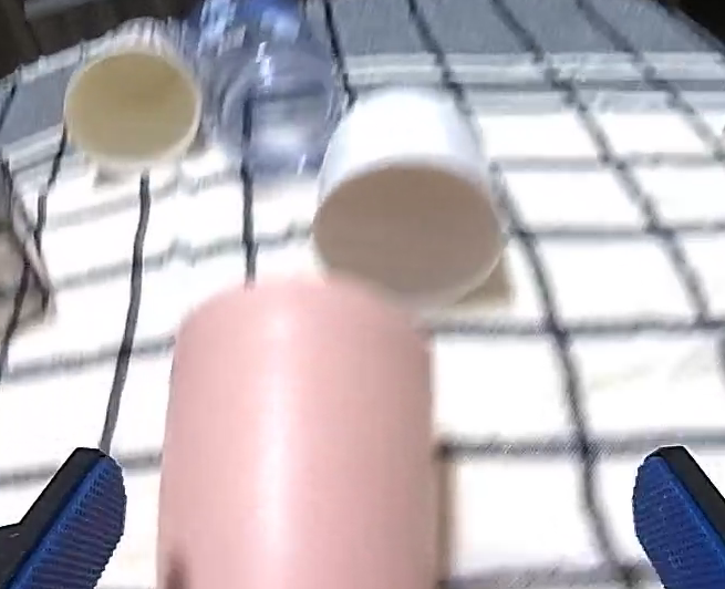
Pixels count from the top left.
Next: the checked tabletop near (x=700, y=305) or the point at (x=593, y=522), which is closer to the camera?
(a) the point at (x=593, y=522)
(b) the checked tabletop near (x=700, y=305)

(a)

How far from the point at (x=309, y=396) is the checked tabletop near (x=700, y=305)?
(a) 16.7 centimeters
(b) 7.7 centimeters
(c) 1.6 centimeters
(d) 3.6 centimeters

(a)

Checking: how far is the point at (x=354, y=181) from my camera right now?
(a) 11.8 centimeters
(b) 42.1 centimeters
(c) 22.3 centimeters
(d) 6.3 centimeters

(c)

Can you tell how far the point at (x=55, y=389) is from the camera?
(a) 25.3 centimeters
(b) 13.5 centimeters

(a)

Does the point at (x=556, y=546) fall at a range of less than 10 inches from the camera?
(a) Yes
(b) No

(a)

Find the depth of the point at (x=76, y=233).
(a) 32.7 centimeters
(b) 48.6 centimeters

(a)

